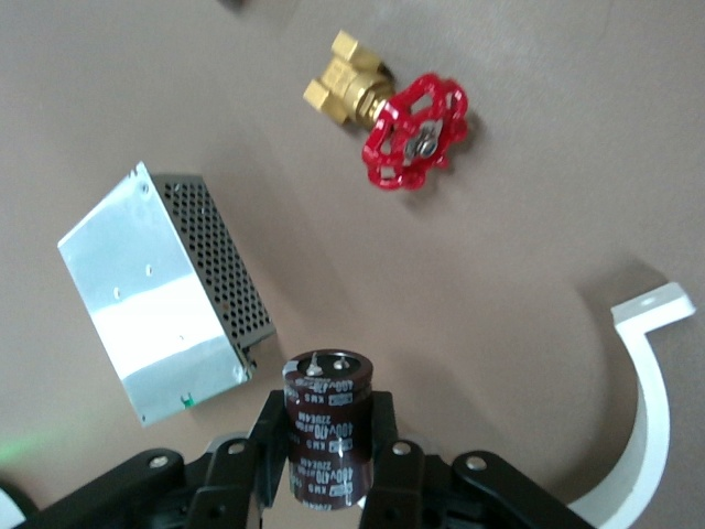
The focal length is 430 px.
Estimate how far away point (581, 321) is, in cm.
18.7
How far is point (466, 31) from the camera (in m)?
0.187
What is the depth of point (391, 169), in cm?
18.4
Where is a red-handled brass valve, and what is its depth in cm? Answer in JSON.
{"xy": [397, 122], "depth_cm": 15.8}
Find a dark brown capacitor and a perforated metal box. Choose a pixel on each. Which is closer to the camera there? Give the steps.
Dark brown capacitor: pixel (327, 423), depth ≈ 13.5 cm
Perforated metal box: pixel (166, 291), depth ≈ 23.5 cm
Comparison: 13.5 < 23.5
Answer: dark brown capacitor
